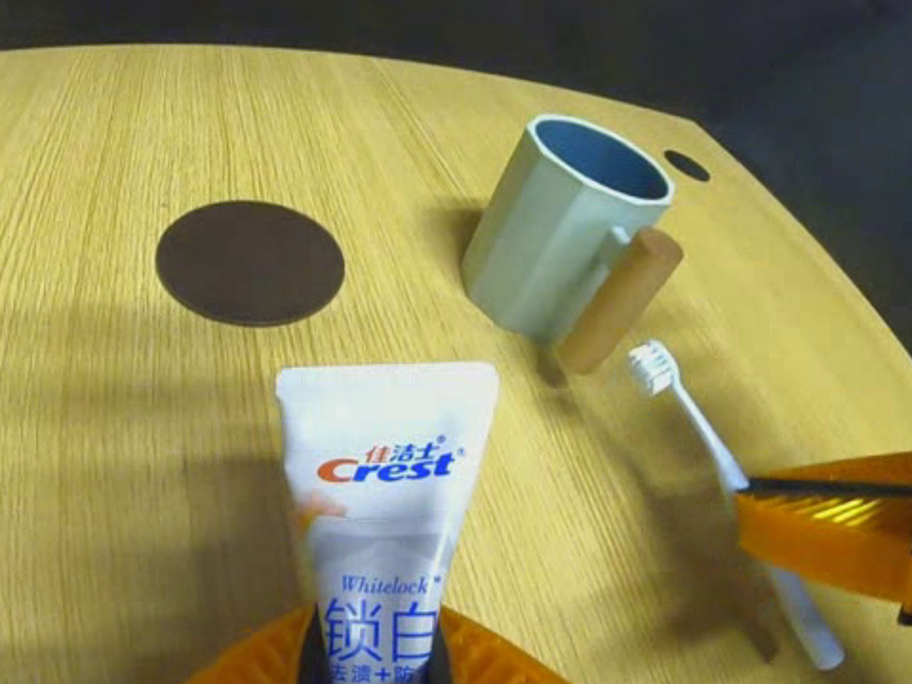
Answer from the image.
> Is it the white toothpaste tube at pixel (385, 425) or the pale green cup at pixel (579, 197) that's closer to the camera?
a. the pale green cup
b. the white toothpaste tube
b. the white toothpaste tube
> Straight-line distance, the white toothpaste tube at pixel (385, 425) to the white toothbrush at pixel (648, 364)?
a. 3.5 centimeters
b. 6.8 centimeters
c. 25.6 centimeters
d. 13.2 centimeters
d. 13.2 centimeters
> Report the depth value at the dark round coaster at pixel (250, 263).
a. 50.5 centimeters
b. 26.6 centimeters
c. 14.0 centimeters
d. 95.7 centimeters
b. 26.6 centimeters
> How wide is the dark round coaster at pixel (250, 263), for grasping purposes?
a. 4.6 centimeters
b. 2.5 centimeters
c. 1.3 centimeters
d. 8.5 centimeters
d. 8.5 centimeters
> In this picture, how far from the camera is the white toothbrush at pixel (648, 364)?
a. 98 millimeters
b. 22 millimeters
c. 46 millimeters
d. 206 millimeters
d. 206 millimeters
